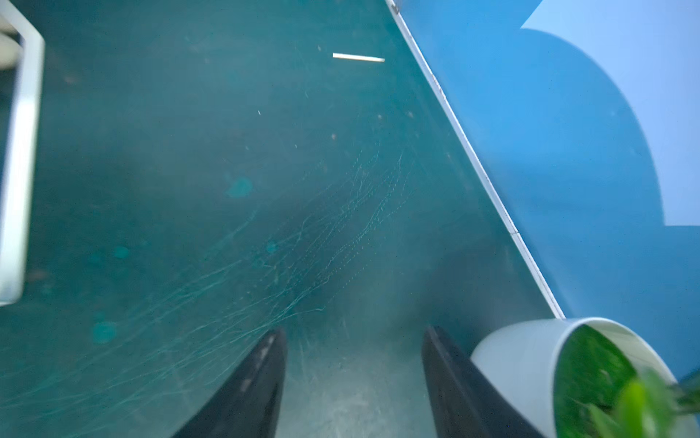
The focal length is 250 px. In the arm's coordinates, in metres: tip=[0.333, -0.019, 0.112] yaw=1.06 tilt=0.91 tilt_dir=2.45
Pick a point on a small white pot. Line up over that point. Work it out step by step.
Small white pot: pixel (518, 364)
Spot straight below the gripper: (321, 338)
Offset right in the picture ~ 0.111 m
Offset up in the picture ~ -0.011 m
Picture right, in the arm's axes = (cos(yaw), sin(yaw)) = (cos(1.06), sin(1.06)) = (0.489, 0.872)
Picture up, in the arm's axes = (-sin(yaw), cos(yaw)) = (-0.872, 0.489)
Move = offset right * picture right + offset up * picture up = 0.111 * (0.489, 0.872) + (-0.011) * (-0.872, 0.489) = (0.064, 0.091) m
Target = tip + move = (0.333, -0.019) + (0.064, 0.091) = (0.397, 0.072) m
Length of the move = sqrt(0.064**2 + 0.091**2) = 0.111 m
Lined up to begin with (within 0.02 m)? 0.111 >= 0.02, so no
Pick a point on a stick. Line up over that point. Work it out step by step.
Stick: pixel (358, 57)
Spot straight below the gripper: (321, 338)
Offset right in the picture ~ 0.027 m
Offset up in the picture ~ 0.280 m
Picture right, in the arm's axes = (cos(yaw), sin(yaw)) = (cos(1.06), sin(1.06)) = (0.489, 0.872)
Picture up, in the arm's axes = (-sin(yaw), cos(yaw)) = (-0.872, 0.489)
Move = offset right * picture right + offset up * picture up = 0.027 * (0.489, 0.872) + 0.280 * (-0.872, 0.489) = (-0.231, 0.160) m
Target = tip + move = (0.333, -0.019) + (-0.231, 0.160) = (0.102, 0.141) m
Length of the move = sqrt((-0.231)**2 + 0.160**2) = 0.281 m
Lined up to begin with (within 0.02 m)? 0.281 >= 0.02, so no
